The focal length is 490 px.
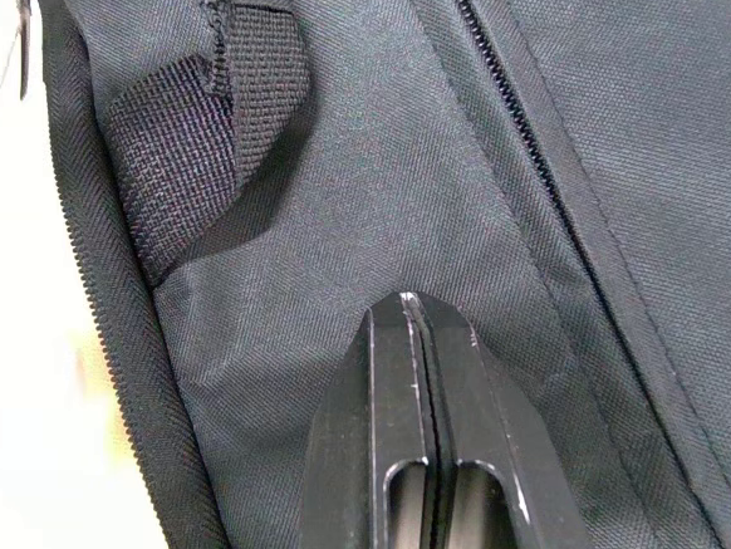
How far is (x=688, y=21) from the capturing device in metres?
0.098

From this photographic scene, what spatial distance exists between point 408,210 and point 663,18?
0.065 meters

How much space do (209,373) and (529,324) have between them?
0.070 metres

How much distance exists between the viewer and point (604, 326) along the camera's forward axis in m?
0.089

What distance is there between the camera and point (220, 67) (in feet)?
0.336

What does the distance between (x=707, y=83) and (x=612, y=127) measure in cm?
2.2

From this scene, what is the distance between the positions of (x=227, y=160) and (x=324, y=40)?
3.5cm

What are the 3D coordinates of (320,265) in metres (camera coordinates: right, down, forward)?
(-0.010, -0.002, 0.109)

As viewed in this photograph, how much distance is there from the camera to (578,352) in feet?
0.300

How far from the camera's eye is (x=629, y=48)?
98 mm

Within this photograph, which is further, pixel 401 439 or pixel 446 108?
pixel 446 108

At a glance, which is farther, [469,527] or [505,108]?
[505,108]

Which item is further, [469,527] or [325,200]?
[325,200]

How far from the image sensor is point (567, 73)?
9.7cm

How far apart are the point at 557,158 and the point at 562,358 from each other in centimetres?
3.8

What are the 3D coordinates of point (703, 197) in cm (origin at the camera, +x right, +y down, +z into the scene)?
(6.4, -1.5, 9.2)

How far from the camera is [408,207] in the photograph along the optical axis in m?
0.103

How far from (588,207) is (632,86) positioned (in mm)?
28

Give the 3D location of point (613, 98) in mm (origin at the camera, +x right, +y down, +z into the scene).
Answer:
(49, -35, 97)

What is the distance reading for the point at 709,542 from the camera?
81 millimetres

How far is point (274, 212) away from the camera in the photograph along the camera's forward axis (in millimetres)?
111
